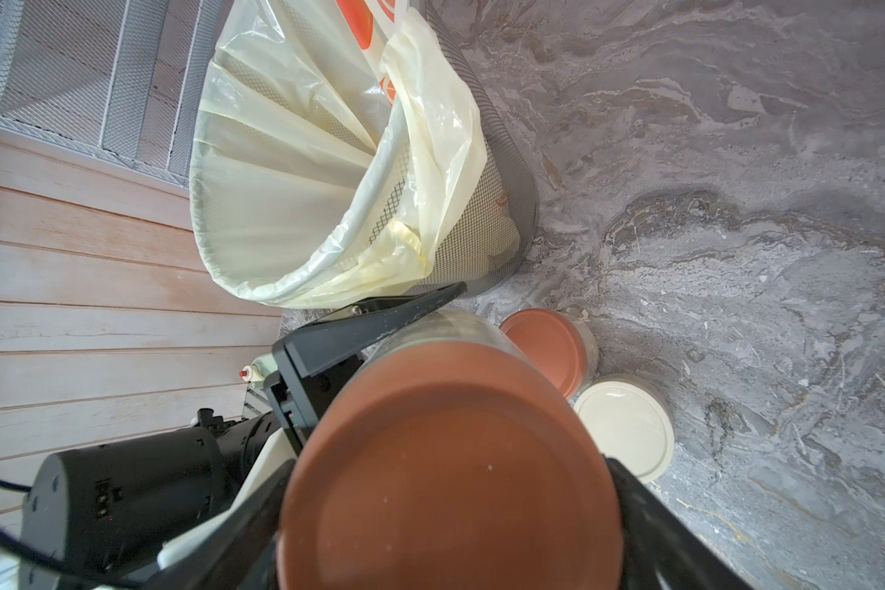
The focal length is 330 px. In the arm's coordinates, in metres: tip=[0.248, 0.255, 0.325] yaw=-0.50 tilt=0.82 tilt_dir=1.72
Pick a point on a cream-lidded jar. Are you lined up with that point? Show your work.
Cream-lidded jar: at (623, 427)
Where the gripper would land if it went straight down: (455, 479)
Gap right in the image ≈ 0.018 m
Gap up in the image ≈ -0.027 m, ignoring height (the point only appears above the landing spot because of the viewpoint)
Image right, in the arm's axes = (cos(yaw), sin(yaw)) = (cos(-0.50), sin(-0.50)) = (0.878, -0.479)
Image up, in the arm's axes = (-sin(yaw), cos(yaw)) = (0.479, 0.878)
Move = gap right × image right + gap up × image up = 0.018 × (0.878, -0.479) + (-0.027) × (0.479, 0.878) = (0.003, -0.032) m
Target = tip + move = (0.248, 0.255) + (0.003, -0.032) = (0.251, 0.223) m
Length of the move = √(0.003² + (-0.032)²) = 0.032 m
Lined up (within 0.02 m)? 0.032 ≥ 0.02, so no
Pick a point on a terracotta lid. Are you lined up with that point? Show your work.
Terracotta lid: at (449, 470)
Where the gripper would land if it went straight down: (455, 479)
Gap right in the image ≈ 0.013 m
Gap up in the image ≈ 0.010 m
Image right, in the arm's axes = (cos(yaw), sin(yaw)) = (cos(-0.50), sin(-0.50)) = (0.878, -0.479)
Image up, in the arm's axes = (-sin(yaw), cos(yaw)) = (0.479, 0.878)
Move = gap right × image right + gap up × image up = 0.013 × (0.878, -0.479) + 0.010 × (0.479, 0.878) = (0.016, 0.003) m
Target = tip + move = (0.248, 0.255) + (0.016, 0.003) = (0.264, 0.258) m
Length of the move = √(0.016² + 0.003²) = 0.016 m
Lined up (within 0.02 m)? 0.016 < 0.02, so yes
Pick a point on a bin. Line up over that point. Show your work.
Bin: at (505, 240)
Where the gripper would land if it went straight down: (455, 479)
Gap right in the image ≈ -0.094 m, ignoring height (the point only appears right of the landing spot because of the viewpoint)
Gap up in the image ≈ 0.149 m
Image right, in the arm's axes = (cos(yaw), sin(yaw)) = (cos(-0.50), sin(-0.50)) = (0.878, -0.479)
Image up, in the arm's axes = (-sin(yaw), cos(yaw)) = (0.479, 0.878)
Move = gap right × image right + gap up × image up = -0.094 × (0.878, -0.479) + 0.149 × (0.479, 0.878) = (-0.011, 0.176) m
Target = tip + move = (0.248, 0.255) + (-0.011, 0.176) = (0.237, 0.431) m
Length of the move = √((-0.011)² + 0.176²) = 0.176 m
Lined up before the move (within 0.02 m)? 0.176 ≥ 0.02, so no
